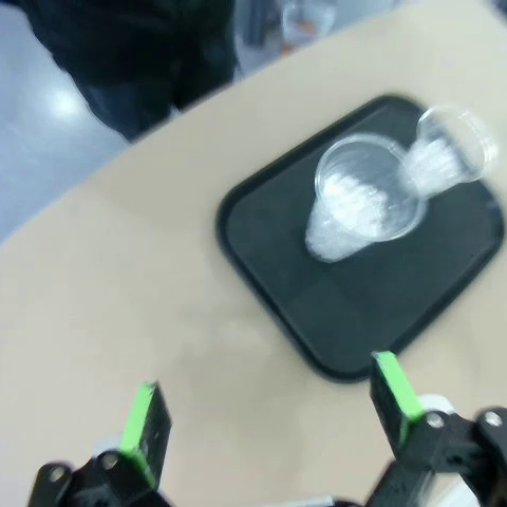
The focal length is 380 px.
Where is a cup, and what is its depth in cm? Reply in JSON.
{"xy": [368, 203], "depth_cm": 32.1}
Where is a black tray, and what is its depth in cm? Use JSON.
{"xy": [363, 303], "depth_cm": 42.6}
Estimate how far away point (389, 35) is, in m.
0.516
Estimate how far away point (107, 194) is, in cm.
43.9
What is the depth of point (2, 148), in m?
1.408
